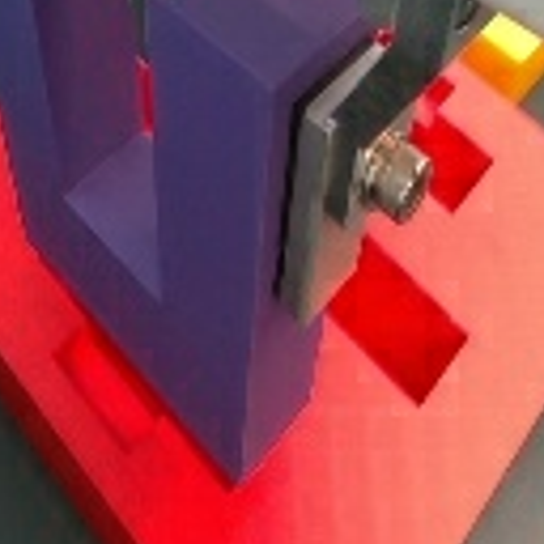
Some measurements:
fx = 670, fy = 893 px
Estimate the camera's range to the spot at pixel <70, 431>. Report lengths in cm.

~21.9 centimeters.

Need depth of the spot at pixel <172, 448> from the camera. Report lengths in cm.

~22.1 centimeters.

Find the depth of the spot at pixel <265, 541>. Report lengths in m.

~0.211 meters.

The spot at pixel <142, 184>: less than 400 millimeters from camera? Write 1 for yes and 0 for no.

1

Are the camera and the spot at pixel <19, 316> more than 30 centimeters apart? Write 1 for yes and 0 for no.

0

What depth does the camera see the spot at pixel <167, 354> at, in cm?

~17.3 centimeters.

